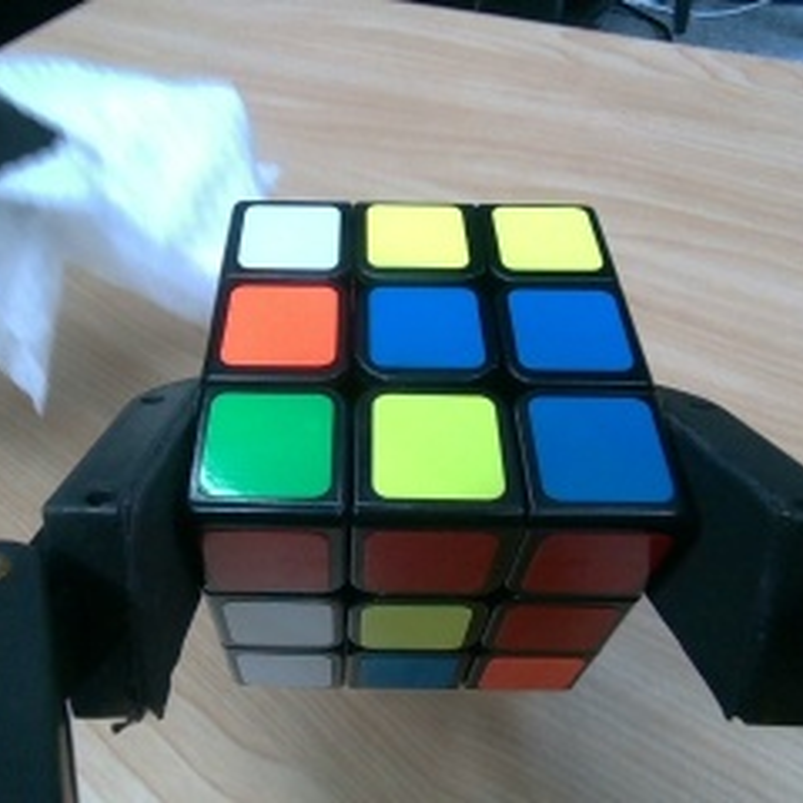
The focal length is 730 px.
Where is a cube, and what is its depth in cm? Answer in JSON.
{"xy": [436, 439], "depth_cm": 7.4}
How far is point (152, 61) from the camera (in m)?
0.409
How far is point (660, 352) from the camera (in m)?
0.219
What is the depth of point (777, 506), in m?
0.061
